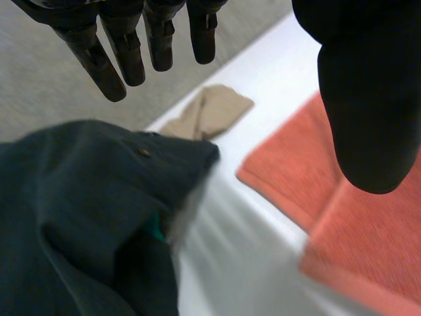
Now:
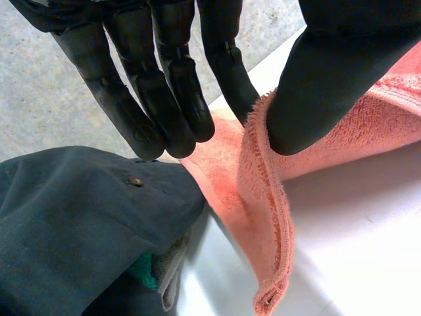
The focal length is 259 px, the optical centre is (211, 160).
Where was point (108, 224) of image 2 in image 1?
[128, 187]
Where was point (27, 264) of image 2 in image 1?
[71, 214]
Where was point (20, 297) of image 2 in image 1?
[70, 237]
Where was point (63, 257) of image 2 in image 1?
[97, 210]
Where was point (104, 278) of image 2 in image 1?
[129, 226]
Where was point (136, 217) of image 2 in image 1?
[148, 182]
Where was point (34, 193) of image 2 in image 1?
[65, 160]
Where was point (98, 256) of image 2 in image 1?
[123, 210]
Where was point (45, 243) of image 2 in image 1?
[82, 199]
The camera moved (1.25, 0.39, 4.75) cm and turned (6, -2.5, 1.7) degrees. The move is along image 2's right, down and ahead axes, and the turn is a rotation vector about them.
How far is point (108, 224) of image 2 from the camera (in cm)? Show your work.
Same point in image 1: (128, 187)
Lens distortion: small
Without the rotation = (128, 187) rotated by (-6, 2.5, -1.7) degrees = (140, 217)
Shift in x = 140 - 108 = 32 px
Pixels from centre = 140 - 211 = -71 px
Depth = (focal length * move right - pixels from centre * move ahead) / shift = (259 * 1.25 - (-71) * 4.75) / 32 = (323.75 - (-337.25)) / 32 = 661 / 32 = 20.7 cm
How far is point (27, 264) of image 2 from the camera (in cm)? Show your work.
Same point in image 1: (71, 214)
Lens distortion: small
Without the rotation = (71, 214) rotated by (-6, 2.5, -1.7) degrees = (84, 246)
Shift in x = 84 - 27 = 57 px
Pixels from centre = 84 - 211 = -127 px
Depth = (focal length * move right - pixels from centre * move ahead) / shift = (259 * 1.25 - (-127) * 4.75) / 57 = (323.75 - (-603.25)) / 57 = 927 / 57 = 16.3 cm
